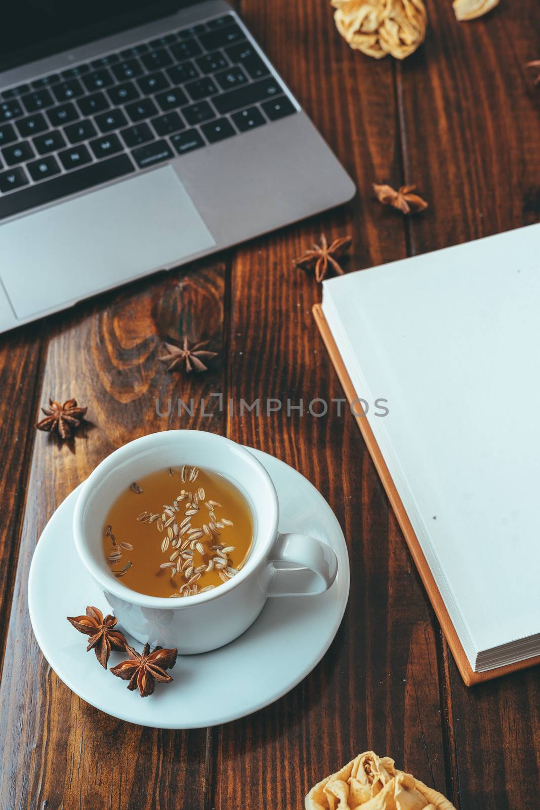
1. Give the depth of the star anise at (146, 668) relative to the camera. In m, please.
about 0.482 m
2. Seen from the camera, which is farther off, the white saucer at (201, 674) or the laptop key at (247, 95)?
the laptop key
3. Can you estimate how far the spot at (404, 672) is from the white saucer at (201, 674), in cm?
about 9.7 cm
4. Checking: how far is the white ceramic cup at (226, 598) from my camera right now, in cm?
about 45.7 cm
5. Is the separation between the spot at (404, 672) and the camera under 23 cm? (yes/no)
no
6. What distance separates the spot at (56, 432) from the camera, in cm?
about 58.3 cm
